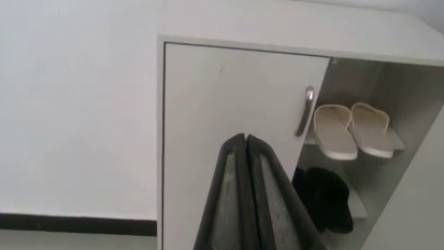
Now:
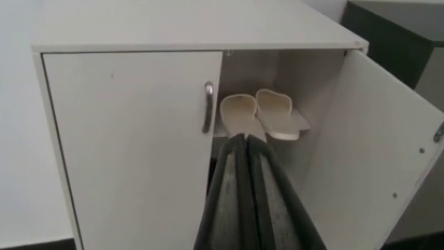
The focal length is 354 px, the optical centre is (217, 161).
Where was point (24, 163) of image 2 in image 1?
[122, 143]
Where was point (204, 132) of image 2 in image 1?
[297, 135]
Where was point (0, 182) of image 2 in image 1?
[99, 158]
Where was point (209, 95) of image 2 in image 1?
[308, 100]
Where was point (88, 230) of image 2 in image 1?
[172, 211]
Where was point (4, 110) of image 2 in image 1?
[115, 93]
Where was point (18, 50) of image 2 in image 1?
[137, 41]
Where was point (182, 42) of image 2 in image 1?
[292, 45]
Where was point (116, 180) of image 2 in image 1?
[206, 169]
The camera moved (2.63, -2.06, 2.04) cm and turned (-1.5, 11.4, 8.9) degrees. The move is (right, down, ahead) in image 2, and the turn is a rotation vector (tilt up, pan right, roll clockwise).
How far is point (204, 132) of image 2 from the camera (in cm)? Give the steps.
In image 1: (297, 135)
Lens distortion: small
Corrected for the turn = (297, 135) rotated by (1.5, -11.4, -8.9) degrees = (220, 120)
Disparity in x = 220 − 204 = 16 px
Pixels from centre = 220 − 217 = 3 px
Depth = (focal length × move right − pixels from centre × move ahead) ÷ disparity = (354 × 2.63 − 3 × 2.04) ÷ 16 = (931.02 − 6.12) ÷ 16 = 924.9 ÷ 16 = 57.8 cm
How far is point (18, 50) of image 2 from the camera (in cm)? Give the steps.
In image 1: (137, 41)
Lens distortion: small
Corrected for the turn = (137, 41) rotated by (1.5, -11.4, -8.9) degrees = (37, 42)
Disparity in x = 37 − 18 = 19 px
Pixels from centre = 37 − 217 = -180 px
Depth = (focal length × move right − pixels from centre × move ahead) ÷ disparity = (354 × 2.63 − (-180) × 2.04) ÷ 19 = (931.02 − (-367.2)) ÷ 19 = 1298.22 ÷ 19 = 68.3 cm
